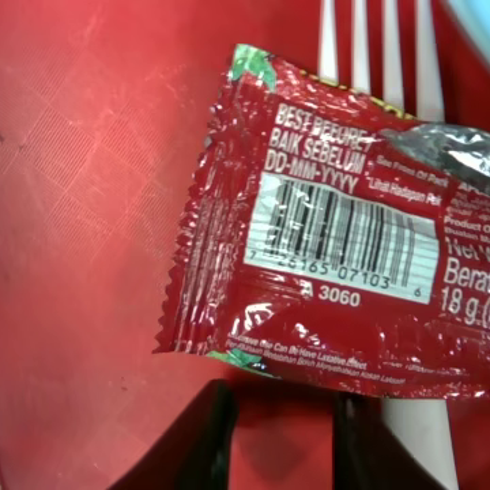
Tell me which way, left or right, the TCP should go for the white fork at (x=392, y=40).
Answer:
Right
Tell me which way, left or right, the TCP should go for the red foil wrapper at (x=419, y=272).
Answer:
Right
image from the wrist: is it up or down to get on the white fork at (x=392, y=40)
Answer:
Up
